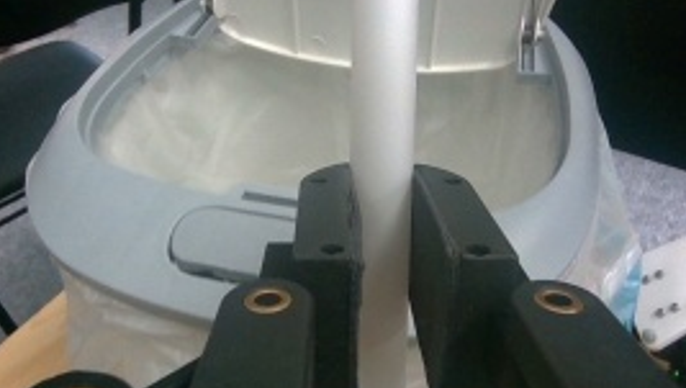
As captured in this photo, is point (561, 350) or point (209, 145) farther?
point (209, 145)

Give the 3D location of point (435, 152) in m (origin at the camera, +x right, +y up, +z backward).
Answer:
(0.051, 0.023, -0.313)

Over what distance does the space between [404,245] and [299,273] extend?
1.52 inches

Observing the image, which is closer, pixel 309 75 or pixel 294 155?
pixel 309 75

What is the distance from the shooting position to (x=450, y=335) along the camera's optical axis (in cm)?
8.1

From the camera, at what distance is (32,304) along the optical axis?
1160 mm

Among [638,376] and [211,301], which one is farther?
[211,301]

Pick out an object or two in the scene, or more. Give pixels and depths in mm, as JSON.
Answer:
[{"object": "rod", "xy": [381, 80], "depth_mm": 105}]

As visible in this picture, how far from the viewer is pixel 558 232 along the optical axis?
0.154 m

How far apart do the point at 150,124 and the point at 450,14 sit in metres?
0.142

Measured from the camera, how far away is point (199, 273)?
0.146 meters

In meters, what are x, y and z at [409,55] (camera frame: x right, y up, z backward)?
(0.013, 0.026, -0.106)

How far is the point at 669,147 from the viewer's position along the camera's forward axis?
46.51 inches

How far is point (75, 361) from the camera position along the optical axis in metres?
0.192

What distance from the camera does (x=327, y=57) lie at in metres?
0.271

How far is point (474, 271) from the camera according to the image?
0.258ft

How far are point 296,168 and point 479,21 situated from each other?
14.1 centimetres

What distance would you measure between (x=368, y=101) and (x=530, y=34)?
0.512 ft
